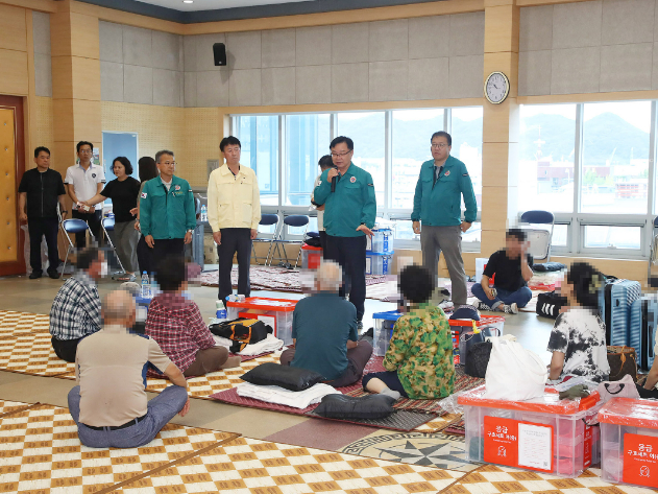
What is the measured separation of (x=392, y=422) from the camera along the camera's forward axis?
4.49m

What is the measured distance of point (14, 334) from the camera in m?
7.05

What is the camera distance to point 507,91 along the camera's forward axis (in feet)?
34.3

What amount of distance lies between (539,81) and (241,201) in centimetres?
527

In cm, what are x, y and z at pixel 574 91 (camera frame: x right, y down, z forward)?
(336, -213, 1038)

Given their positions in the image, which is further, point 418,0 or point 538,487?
point 418,0

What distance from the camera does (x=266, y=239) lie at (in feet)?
42.9

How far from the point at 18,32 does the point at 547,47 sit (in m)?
7.40

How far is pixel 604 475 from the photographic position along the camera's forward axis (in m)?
3.62

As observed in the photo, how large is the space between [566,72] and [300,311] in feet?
23.0

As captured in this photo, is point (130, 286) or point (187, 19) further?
point (187, 19)

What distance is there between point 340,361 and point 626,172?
7094mm

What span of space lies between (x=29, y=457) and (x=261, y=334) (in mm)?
2607

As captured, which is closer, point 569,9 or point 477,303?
point 477,303

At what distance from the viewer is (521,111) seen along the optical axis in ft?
36.3

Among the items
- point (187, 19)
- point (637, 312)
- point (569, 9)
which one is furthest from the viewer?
point (187, 19)

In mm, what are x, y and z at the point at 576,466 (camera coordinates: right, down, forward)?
(1203, 1066, 3683)

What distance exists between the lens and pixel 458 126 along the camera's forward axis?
11.6m

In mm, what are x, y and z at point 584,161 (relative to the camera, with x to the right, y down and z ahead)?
(3675, -1230, 10884)

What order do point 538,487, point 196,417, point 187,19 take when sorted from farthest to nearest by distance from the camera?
point 187,19, point 196,417, point 538,487

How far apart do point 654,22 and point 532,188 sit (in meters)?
2.77

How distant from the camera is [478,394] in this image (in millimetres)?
3966

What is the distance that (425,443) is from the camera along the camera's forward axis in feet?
13.7
